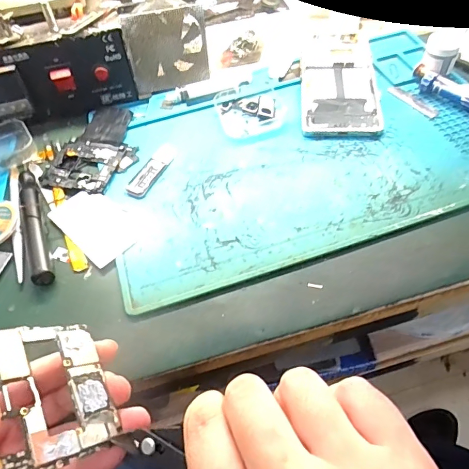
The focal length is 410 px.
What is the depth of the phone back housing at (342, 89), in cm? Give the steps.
Edges: (341, 33), (341, 135)
Actual span across the view ≈ 10.7 cm
Span in the image = 135 - 33 = 102 px
Depth = focal length * actual span / span in the image = 410 * 10.7 / 102 = 43.0 cm
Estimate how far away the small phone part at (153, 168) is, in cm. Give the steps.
Edges: (171, 145), (131, 196)
Actual span across the view ≈ 5.9 cm
Span in the image = sqrt((171 - 131)^2 + (196 - 145)^2) = 65 px
Depth = focal length * actual span / span in the image = 410 * 5.9 / 65 = 37.2 cm
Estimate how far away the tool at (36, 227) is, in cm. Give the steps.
Edges: (22, 170), (44, 285)
Actual span across the view ≈ 9.8 cm
Span in the image = sqrt((44 - 22)^2 + (285 - 170)^2) = 117 px
Depth = focal length * actual span / span in the image = 410 * 9.8 / 117 = 34.3 cm
